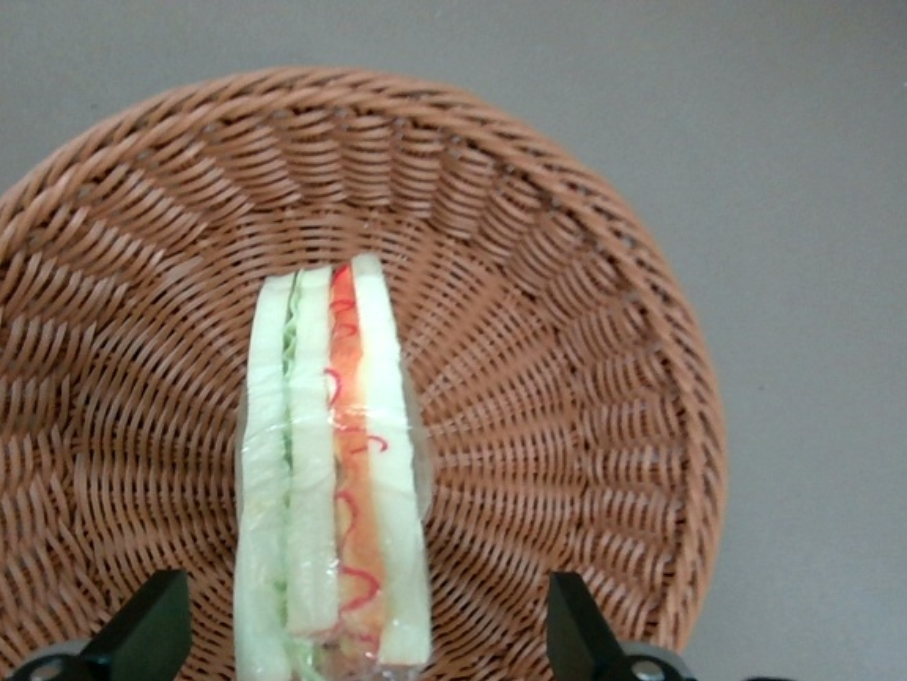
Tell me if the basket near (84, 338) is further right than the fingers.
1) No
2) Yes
1
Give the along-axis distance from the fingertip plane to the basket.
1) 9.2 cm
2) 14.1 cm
1
